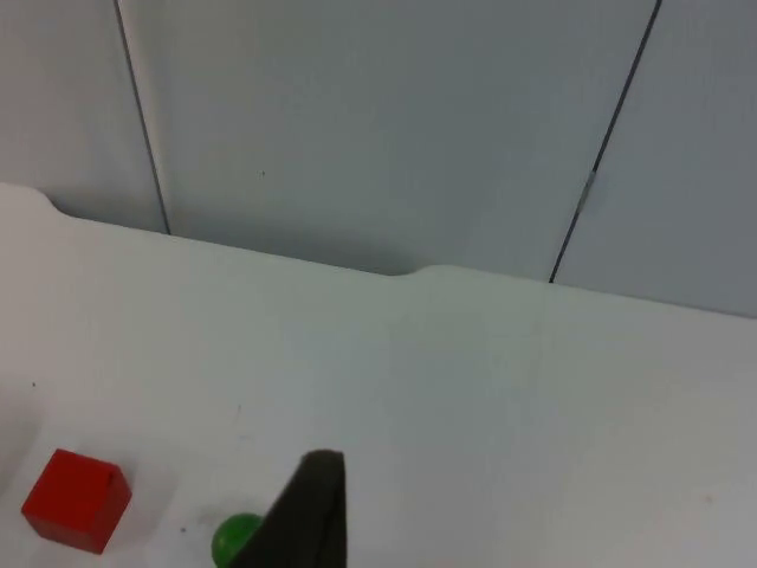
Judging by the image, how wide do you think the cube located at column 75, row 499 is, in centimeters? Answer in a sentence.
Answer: Width-wise, the cube located at column 75, row 499 comes in at 6.4 cm.
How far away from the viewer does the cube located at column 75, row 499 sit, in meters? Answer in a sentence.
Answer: The cube located at column 75, row 499 sits 0.498 m from the camera.
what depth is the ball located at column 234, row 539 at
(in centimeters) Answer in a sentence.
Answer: The estimated depth of the ball located at column 234, row 539 from the camera is 50.0 cm.
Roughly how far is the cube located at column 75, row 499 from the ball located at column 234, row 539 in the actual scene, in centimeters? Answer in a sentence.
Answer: The cube located at column 75, row 499 and the ball located at column 234, row 539 are 11.2 cm apart.
